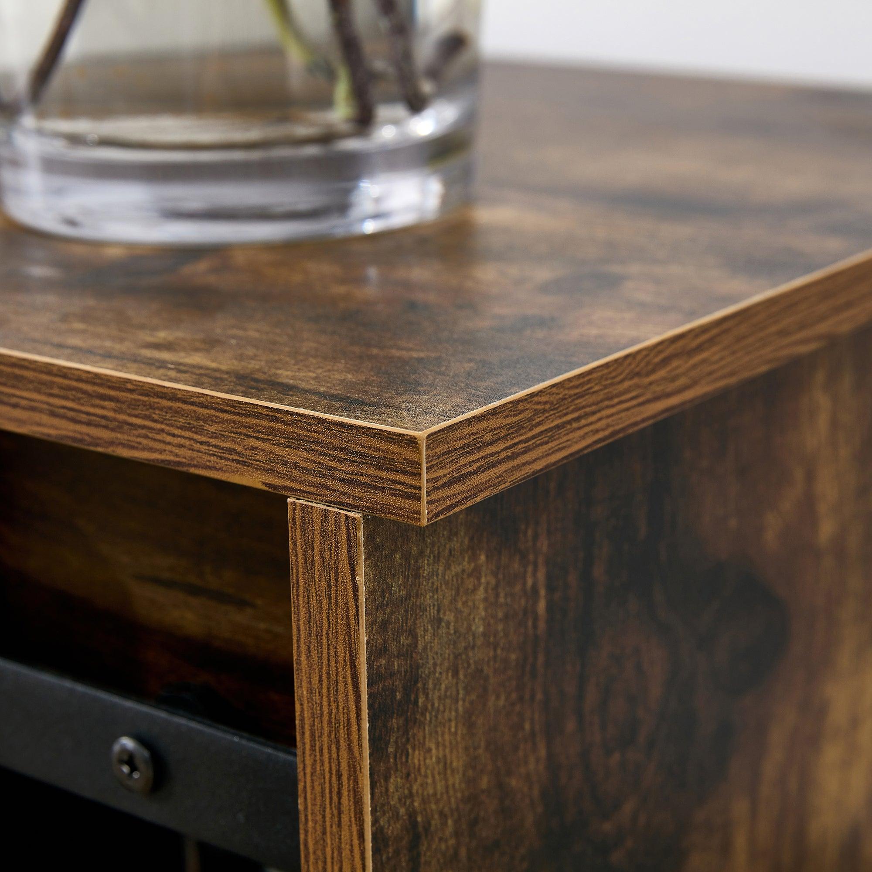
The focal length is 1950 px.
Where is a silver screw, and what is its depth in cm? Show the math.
Location: (132, 764)
Opposite edges: (120, 737), (146, 795)
Size in the image = sqrt((146 - 120)^2 + (795 - 737)^2) = 64 px
True size ≈ 1.0 cm
Depth = focal length * true size / size in the image = 1950 * 1.0 / 64 = 30.5 cm
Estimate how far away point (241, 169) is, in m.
0.361
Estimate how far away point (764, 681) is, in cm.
38.9
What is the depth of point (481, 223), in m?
0.380
